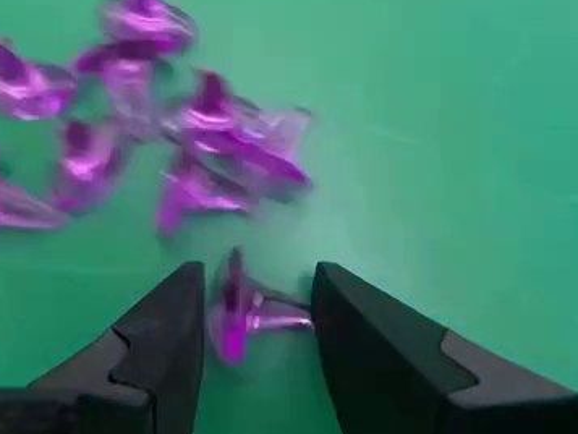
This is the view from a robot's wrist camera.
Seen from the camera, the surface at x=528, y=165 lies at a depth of 13 centimeters.
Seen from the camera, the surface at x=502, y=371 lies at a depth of 7 centimeters.
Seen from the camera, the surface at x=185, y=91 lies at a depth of 12 centimeters.
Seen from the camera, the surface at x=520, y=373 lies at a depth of 7 centimeters.
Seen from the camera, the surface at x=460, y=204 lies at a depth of 13 centimeters.
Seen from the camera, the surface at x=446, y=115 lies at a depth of 13 centimeters.
